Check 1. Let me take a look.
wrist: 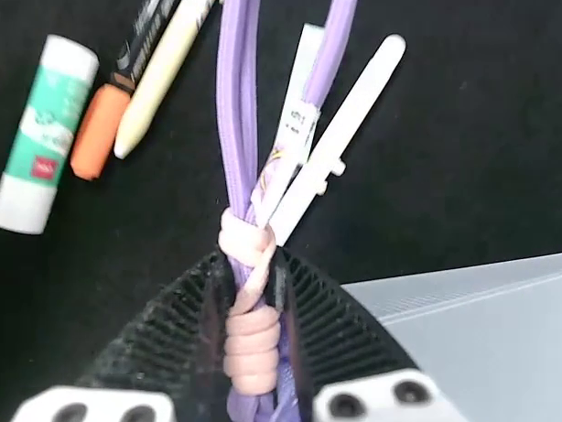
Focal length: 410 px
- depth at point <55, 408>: 0.07 metres
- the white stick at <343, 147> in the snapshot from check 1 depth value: 0.19 metres
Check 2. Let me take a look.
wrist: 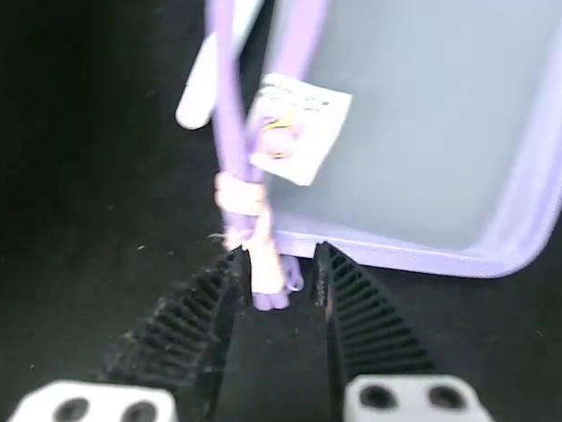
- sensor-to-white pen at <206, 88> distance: 0.16 metres
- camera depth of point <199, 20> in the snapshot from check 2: 0.16 metres
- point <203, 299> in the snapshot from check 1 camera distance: 0.11 metres
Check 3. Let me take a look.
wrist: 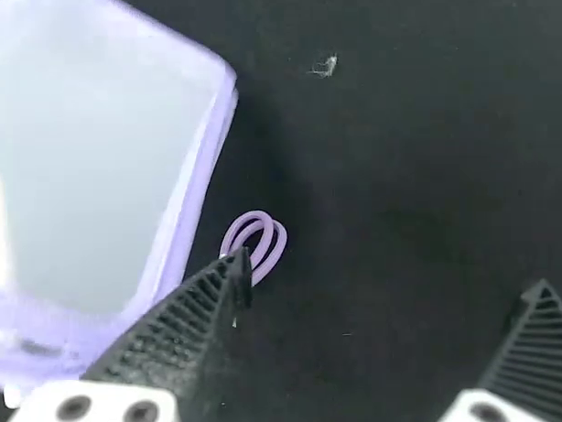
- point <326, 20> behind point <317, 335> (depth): 0.06 metres
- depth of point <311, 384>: 0.25 metres
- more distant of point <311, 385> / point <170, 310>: point <311, 385>
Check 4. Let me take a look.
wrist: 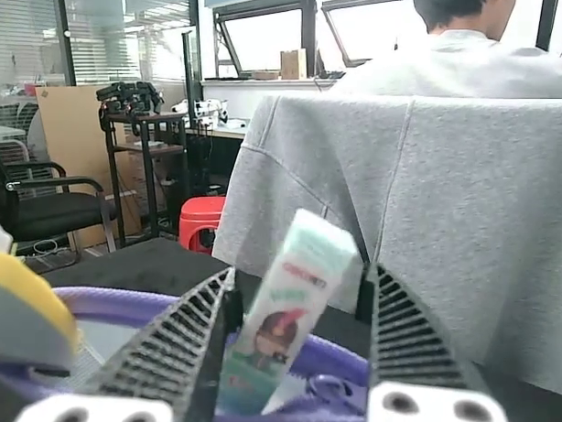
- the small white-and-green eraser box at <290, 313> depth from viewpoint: 0.12 metres
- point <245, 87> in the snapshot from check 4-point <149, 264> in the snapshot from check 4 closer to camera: point <149, 264> in the snapshot from check 4
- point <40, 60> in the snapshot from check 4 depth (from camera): 2.62 metres
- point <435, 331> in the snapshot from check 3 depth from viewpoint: 0.26 metres
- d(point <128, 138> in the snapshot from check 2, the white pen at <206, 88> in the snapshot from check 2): 0.04 metres
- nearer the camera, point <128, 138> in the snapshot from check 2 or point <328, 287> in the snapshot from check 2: point <328, 287> in the snapshot from check 2
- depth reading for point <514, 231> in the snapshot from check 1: 0.21 metres
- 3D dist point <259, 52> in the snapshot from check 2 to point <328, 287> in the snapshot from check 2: 0.10 metres
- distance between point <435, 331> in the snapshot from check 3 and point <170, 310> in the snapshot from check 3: 0.20 metres
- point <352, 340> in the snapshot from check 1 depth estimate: 0.10 metres
